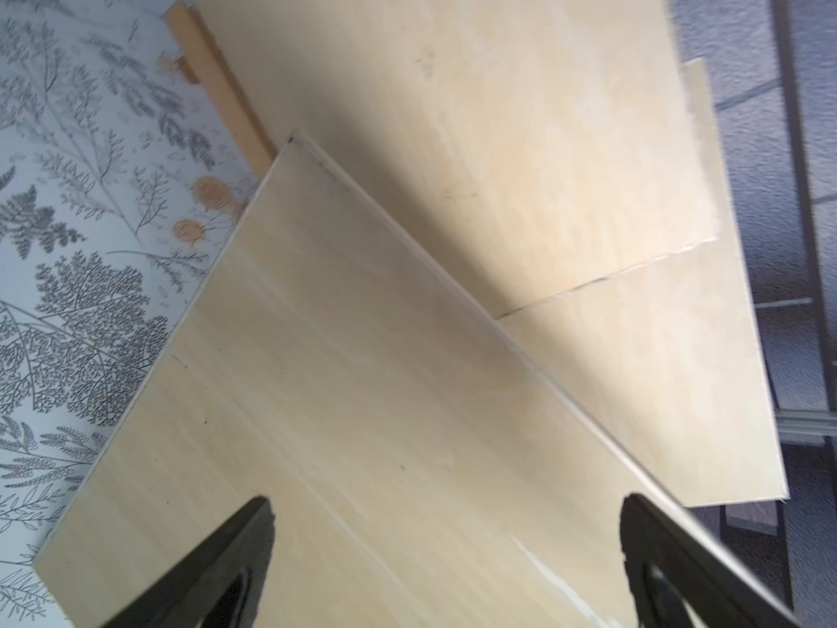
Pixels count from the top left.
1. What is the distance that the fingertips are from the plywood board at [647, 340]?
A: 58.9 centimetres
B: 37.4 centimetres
B
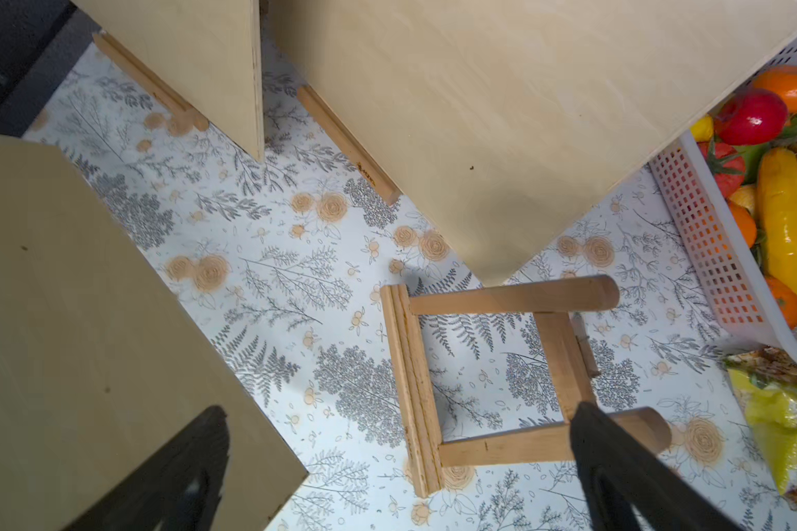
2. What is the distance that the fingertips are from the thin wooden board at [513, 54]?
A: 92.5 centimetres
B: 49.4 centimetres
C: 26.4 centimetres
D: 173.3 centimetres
C
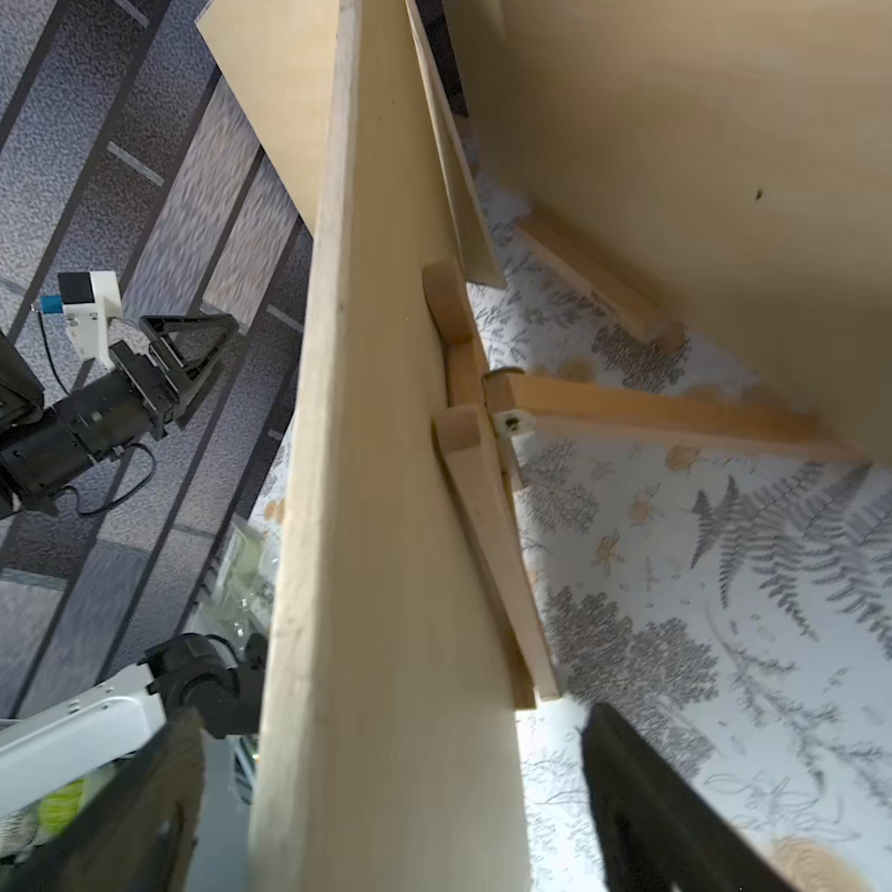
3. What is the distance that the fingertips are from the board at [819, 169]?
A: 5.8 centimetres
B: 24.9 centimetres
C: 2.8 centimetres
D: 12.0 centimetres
B
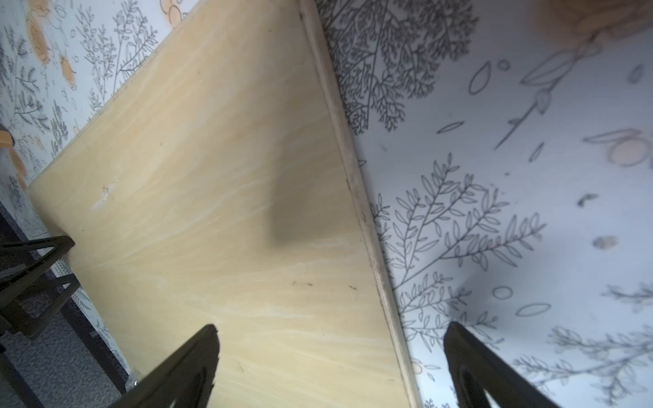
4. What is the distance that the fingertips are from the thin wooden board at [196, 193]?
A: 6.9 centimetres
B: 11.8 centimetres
B
